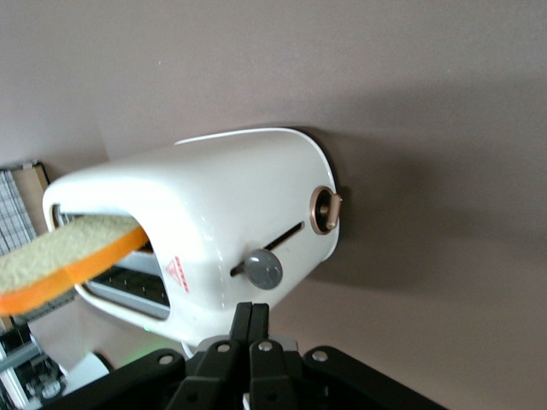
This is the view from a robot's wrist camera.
The real width of the grey round button located at (262,268) is roughly 0.9 in.
Measured from the camera, the toaster located at (236,209) is 7.7 in away.
